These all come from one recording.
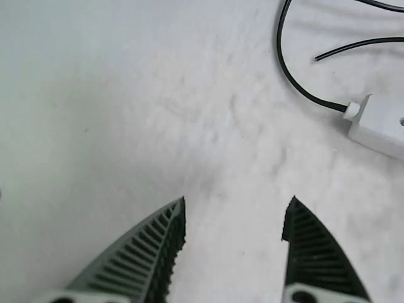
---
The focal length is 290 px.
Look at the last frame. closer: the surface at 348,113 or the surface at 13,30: the surface at 348,113
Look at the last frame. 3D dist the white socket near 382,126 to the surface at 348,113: 0.7 inches
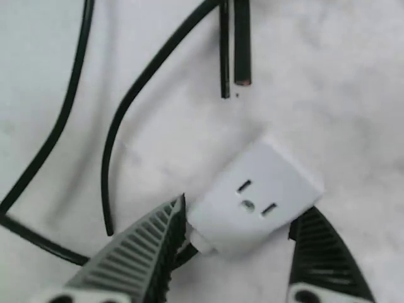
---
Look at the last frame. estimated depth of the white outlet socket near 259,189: 4.2 inches
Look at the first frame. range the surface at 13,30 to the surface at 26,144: 3.5 inches
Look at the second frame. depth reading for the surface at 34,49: 4.4 inches
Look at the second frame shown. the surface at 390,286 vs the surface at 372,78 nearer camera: the surface at 372,78
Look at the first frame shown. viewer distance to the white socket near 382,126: 6.0 inches
